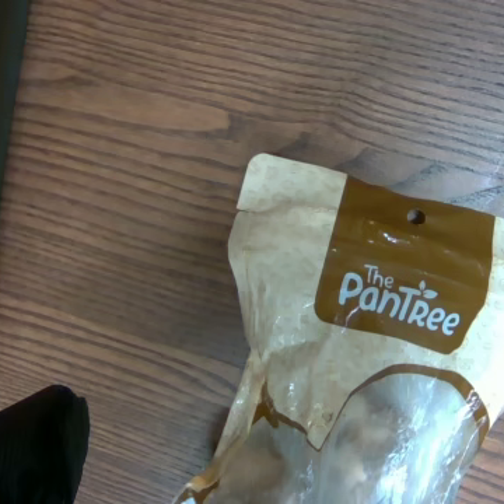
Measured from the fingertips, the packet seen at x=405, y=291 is 4.0 in away.
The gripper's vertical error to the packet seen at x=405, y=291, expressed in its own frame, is 0.9 in down.
